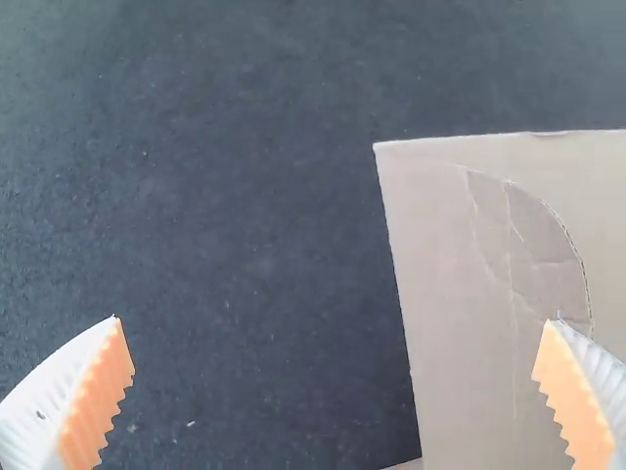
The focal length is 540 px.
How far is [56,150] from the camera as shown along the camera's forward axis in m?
0.296

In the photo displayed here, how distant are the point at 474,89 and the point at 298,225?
17.9 cm

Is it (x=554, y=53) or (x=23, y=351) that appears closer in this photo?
(x=23, y=351)

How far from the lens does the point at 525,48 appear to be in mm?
417

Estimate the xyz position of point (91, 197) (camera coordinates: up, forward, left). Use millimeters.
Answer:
(28, 289, 146)

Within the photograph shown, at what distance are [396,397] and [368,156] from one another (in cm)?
14.9

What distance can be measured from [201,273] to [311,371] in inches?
3.13

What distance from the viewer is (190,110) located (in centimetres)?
32.5

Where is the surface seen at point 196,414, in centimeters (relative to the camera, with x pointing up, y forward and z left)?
(-8.7, 25.7, 7.3)

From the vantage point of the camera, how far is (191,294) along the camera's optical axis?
281 millimetres

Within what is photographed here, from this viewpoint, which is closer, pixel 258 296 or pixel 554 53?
pixel 258 296

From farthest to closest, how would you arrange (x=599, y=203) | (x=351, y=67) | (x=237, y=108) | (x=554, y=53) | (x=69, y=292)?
(x=554, y=53) > (x=351, y=67) > (x=237, y=108) > (x=69, y=292) > (x=599, y=203)

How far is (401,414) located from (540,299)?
112 mm

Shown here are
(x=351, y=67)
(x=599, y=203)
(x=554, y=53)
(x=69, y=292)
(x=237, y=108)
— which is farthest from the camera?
(x=554, y=53)

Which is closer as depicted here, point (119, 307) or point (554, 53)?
point (119, 307)

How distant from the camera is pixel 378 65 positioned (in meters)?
0.370

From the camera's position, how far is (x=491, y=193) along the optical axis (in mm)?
217

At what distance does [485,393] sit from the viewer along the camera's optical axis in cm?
19.3

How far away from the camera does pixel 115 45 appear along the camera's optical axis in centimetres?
33.5

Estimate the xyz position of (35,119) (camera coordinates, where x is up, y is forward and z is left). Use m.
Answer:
(0.084, 0.300, 0.204)

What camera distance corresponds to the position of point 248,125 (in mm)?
329

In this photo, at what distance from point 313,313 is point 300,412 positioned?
0.055m

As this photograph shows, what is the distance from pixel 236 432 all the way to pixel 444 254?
0.461ft
